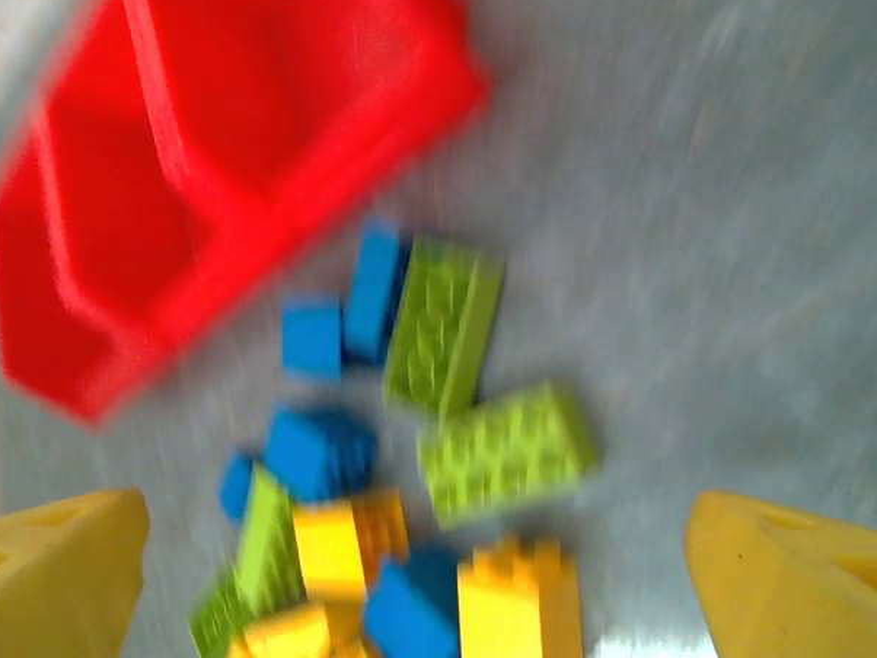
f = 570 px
Question: A person facing the same way as the camera: which side of the lime green lego at <450, 293> is the green brick at <270, 581> on for them, right or left?
A) right
B) left
Answer: B)

Question: Consider two statements: the green brick at <270, 581> is to the right of the orange-yellow brick at <519, 591>, and the green brick at <270, 581> is to the left of the orange-yellow brick at <519, 591>. Which statement holds, the second claim or the first claim?
A) the first claim
B) the second claim
Answer: B)

Question: If the image is read out row by row starting from the top, is the lime green lego at <450, 293> reached after the orange-yellow brick at <519, 591>?
A) no
B) yes
Answer: A)

